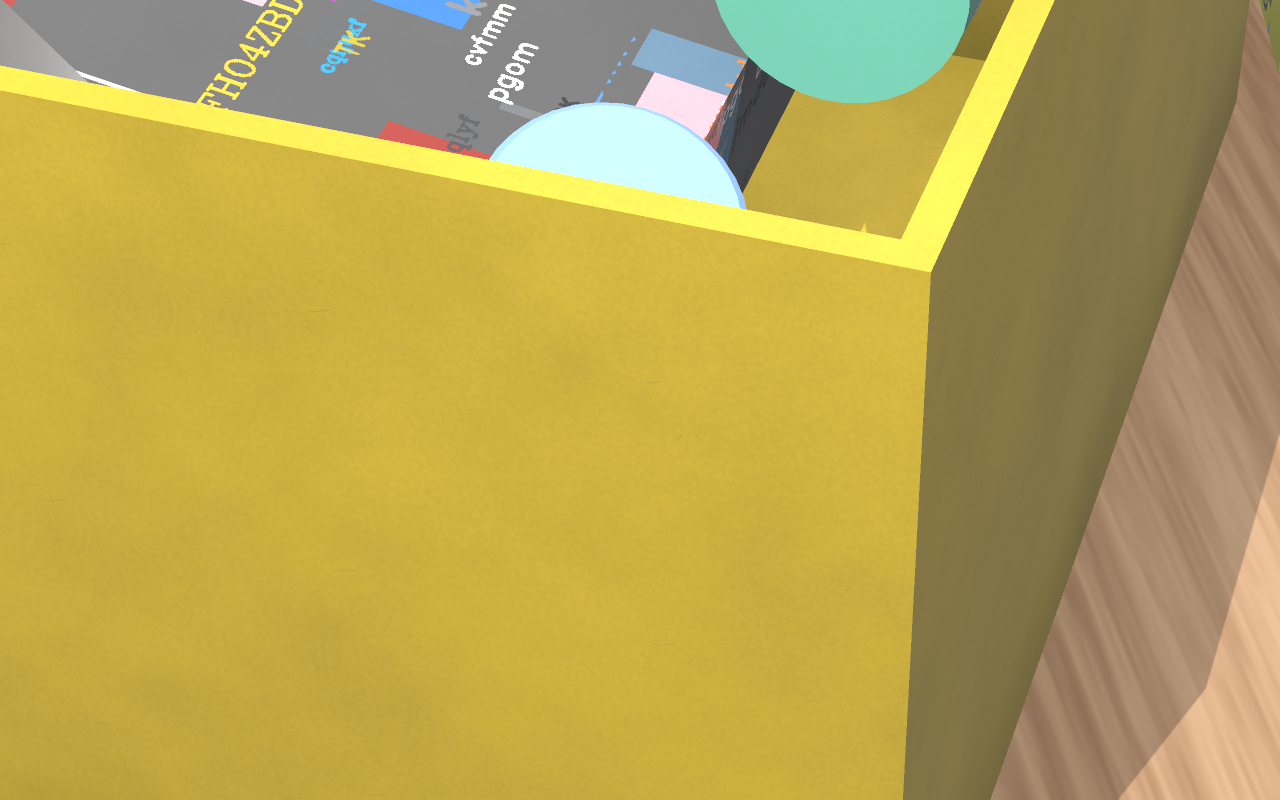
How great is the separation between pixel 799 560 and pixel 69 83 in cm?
12.2

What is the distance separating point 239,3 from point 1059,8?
0.628ft

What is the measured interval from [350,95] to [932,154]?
0.180 metres

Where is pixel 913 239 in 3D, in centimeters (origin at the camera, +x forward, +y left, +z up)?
(37.9, -3.5, 2.1)

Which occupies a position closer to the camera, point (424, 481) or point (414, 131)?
point (424, 481)

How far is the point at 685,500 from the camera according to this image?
41.4 cm

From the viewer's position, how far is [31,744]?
504 mm

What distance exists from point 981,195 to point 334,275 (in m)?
0.090

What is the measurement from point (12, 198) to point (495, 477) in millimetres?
80

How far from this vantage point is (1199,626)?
22.21 inches

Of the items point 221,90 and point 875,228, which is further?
point 875,228

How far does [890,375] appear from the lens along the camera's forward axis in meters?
0.387

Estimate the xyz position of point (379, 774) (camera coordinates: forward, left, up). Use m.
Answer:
(0.477, 0.042, -0.061)

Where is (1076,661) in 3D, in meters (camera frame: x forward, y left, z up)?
(0.558, -0.083, -0.050)

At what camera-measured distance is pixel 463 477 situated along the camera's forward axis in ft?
1.399

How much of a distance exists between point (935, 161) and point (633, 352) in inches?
11.41

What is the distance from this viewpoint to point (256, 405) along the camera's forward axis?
1.417 feet

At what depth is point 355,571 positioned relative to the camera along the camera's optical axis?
1.468 ft

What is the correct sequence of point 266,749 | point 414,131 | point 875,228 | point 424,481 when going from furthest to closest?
point 875,228
point 414,131
point 266,749
point 424,481

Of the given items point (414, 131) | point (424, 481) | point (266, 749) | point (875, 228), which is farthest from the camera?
point (875, 228)

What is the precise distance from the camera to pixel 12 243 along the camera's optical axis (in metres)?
0.428

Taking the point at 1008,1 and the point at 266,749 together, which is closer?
the point at 266,749

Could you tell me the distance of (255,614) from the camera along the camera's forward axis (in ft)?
1.516
